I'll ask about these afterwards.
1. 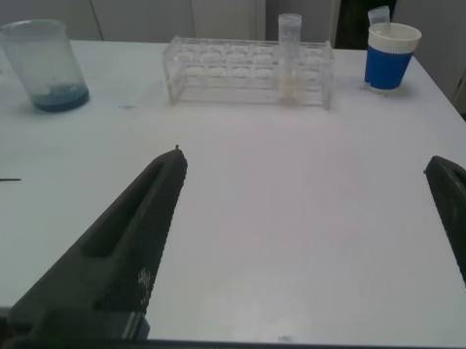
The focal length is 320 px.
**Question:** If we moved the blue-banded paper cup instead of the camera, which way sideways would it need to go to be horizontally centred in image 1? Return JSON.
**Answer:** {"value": "left"}

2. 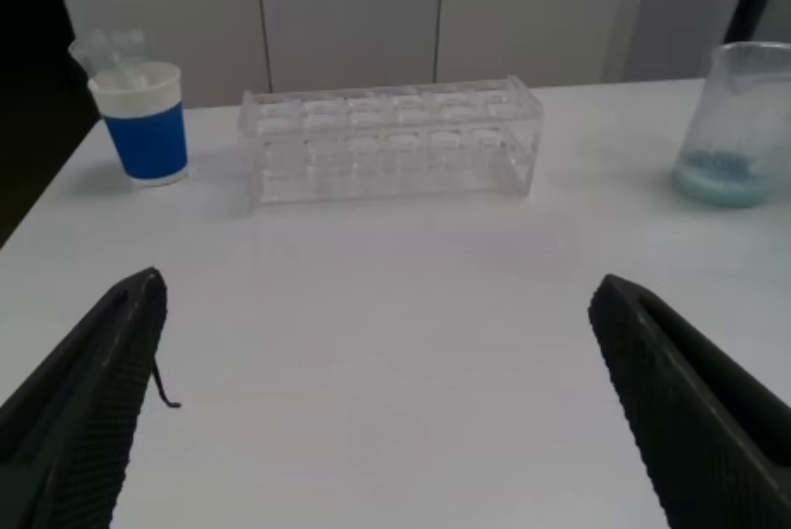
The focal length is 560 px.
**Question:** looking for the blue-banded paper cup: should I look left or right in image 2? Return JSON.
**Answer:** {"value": "left"}

